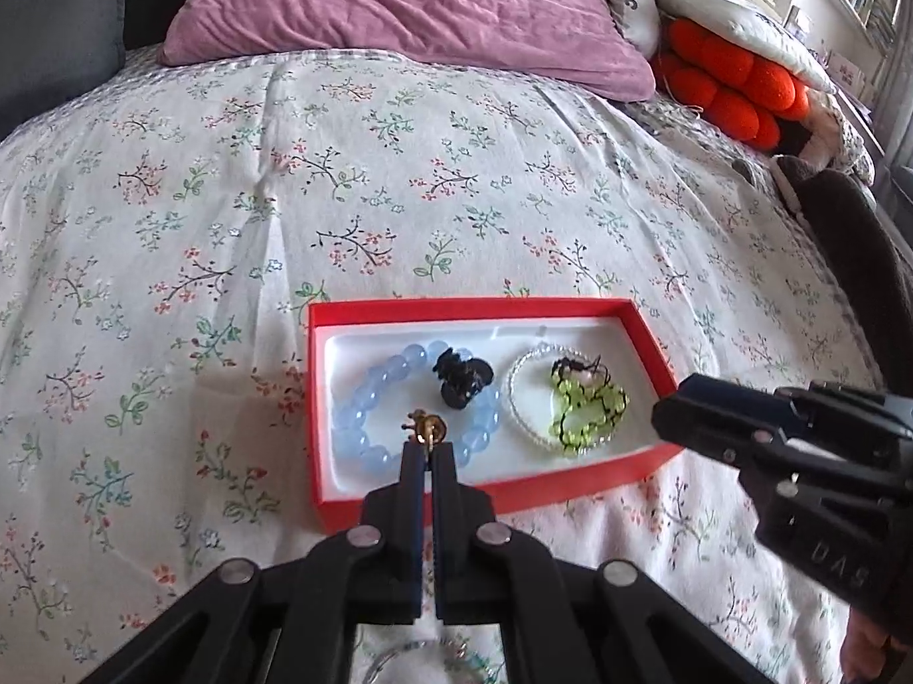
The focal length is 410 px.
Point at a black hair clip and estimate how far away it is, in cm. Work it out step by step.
Location: (462, 377)
Opposite edges: (440, 354), (477, 394)
Span in the image = sqrt((477 - 440)^2 + (394 - 354)^2) = 54 px
Real span: about 2.3 cm
Distance = focal length * real span / span in the image = 410 * 2.3 / 54 = 17.5 cm
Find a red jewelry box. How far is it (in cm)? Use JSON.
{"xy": [554, 487], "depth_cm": 16.9}
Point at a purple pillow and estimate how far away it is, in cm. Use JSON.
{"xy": [402, 2], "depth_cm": 41.8}
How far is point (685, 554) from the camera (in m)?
0.184
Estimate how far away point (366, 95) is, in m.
0.336
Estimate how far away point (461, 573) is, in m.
0.071
